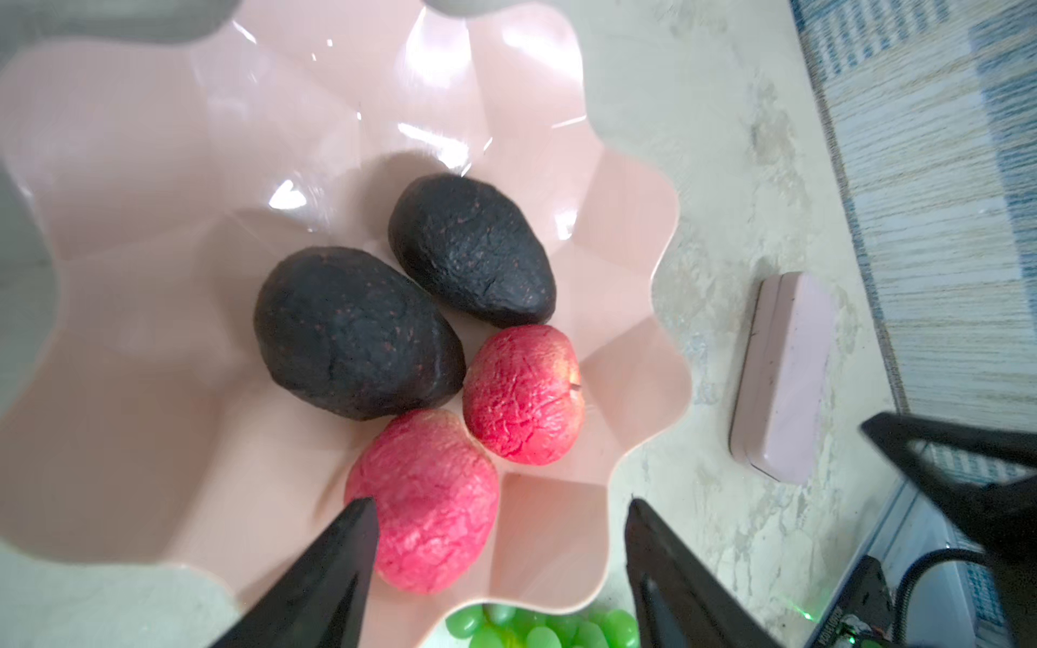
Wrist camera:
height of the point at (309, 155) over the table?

~26 mm.

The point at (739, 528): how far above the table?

~0 mm.

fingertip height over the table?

~109 mm.

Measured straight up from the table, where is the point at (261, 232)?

~24 mm.

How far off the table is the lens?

~197 mm.

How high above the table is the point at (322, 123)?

~31 mm.

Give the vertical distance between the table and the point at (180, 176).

~44 mm.

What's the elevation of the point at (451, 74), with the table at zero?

~42 mm.

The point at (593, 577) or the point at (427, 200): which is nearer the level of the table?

The point at (427, 200).

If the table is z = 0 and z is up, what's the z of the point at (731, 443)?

~0 mm.

